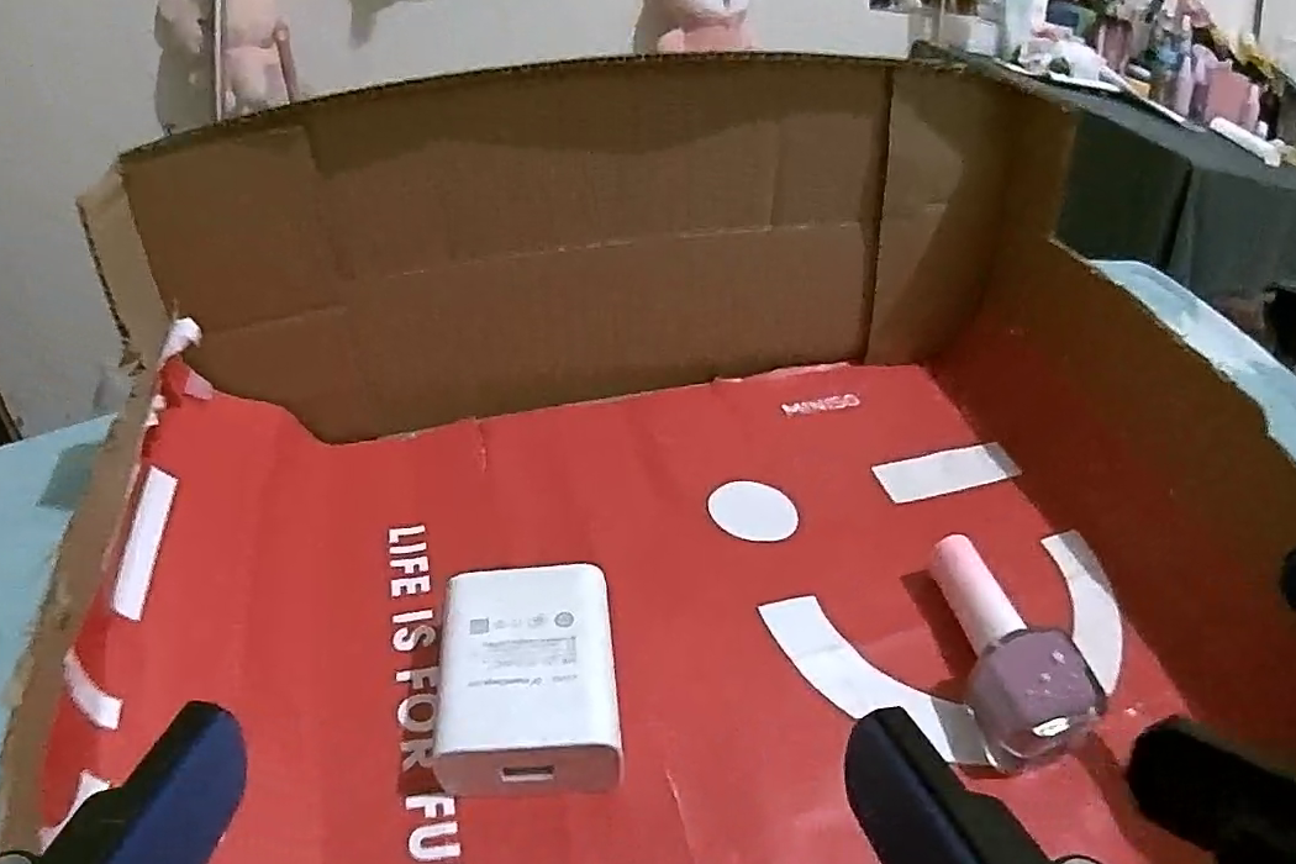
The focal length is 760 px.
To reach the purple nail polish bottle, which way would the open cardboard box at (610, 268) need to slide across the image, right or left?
right
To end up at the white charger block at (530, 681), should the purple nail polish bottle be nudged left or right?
left
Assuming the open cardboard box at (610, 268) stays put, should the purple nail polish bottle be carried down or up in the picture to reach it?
up
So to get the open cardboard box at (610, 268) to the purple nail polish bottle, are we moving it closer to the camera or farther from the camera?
closer
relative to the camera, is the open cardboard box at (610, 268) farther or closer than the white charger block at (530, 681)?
farther
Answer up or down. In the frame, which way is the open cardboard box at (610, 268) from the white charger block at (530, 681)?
up
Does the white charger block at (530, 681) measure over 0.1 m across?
No.
